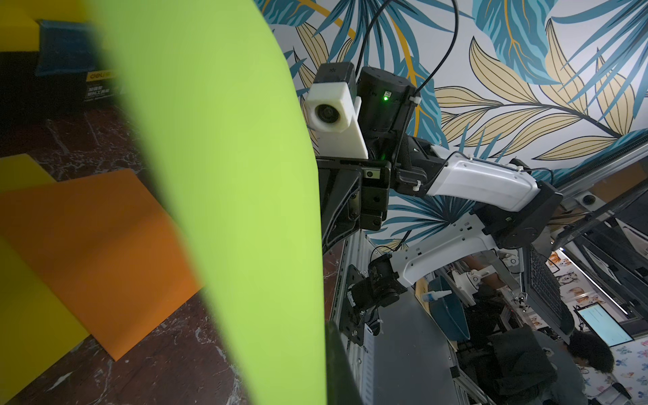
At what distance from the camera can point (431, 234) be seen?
819 millimetres

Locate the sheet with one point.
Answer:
(227, 175)

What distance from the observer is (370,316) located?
56.4 centimetres

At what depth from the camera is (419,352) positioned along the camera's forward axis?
675mm

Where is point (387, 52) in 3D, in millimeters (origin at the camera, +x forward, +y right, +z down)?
(612, 174, -378)

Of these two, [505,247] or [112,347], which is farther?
[505,247]

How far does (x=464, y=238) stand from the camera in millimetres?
436

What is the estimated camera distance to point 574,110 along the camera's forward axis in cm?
58.1

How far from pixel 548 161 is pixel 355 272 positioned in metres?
0.63

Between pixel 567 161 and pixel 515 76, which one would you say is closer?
pixel 515 76

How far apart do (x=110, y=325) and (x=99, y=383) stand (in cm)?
5.0

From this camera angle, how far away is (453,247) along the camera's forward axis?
44.7 centimetres

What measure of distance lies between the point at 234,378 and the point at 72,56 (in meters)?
0.42

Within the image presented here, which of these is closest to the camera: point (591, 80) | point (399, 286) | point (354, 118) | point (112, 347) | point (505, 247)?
point (354, 118)

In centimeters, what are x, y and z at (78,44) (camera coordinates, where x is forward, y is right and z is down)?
(25.3, -27.4, -16.4)

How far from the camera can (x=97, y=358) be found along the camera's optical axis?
0.764 feet

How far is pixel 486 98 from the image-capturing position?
23.94 inches

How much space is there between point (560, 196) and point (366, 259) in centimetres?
51.0
